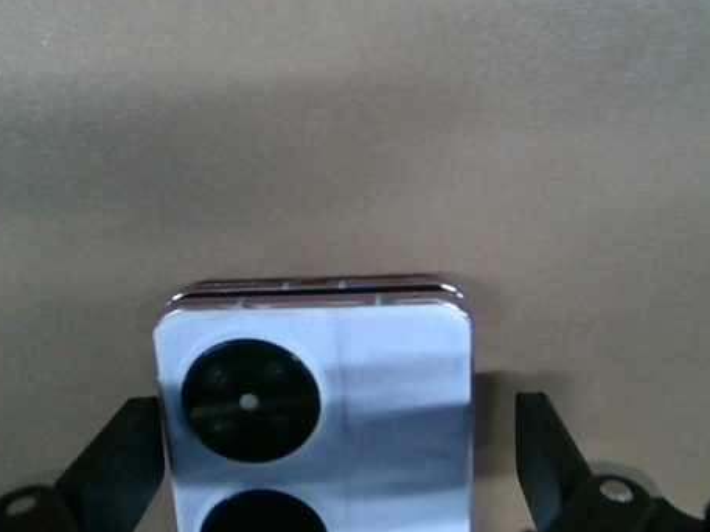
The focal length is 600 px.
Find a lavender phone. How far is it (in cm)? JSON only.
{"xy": [317, 394], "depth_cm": 13.4}
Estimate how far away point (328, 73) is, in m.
0.142
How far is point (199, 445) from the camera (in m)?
0.137
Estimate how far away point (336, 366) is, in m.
0.133
